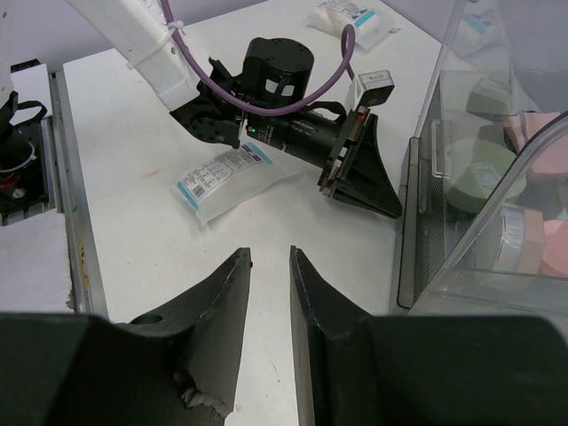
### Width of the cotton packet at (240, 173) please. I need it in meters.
About 0.073 m.

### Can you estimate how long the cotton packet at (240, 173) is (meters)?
It comes to about 0.127 m.

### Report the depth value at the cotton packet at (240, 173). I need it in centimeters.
The camera is 46.9 cm from the cotton packet at (240, 173).

